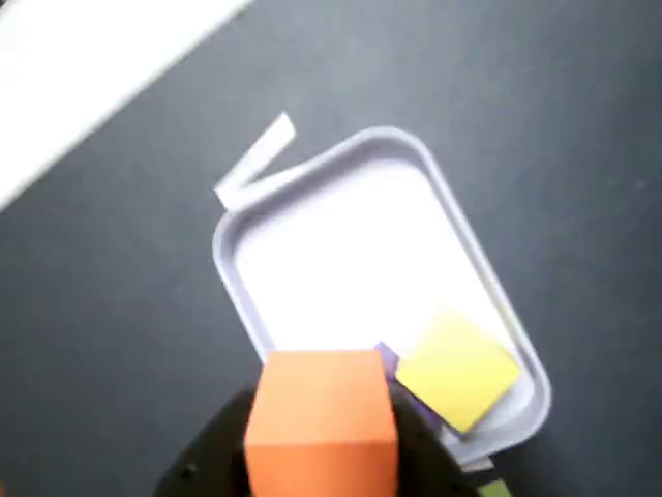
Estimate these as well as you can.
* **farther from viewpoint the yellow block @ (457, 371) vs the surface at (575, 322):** The surface at (575, 322)
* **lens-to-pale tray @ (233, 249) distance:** 23.5 cm
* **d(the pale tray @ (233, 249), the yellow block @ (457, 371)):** 15.1 cm
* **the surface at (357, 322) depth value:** 22.1 cm
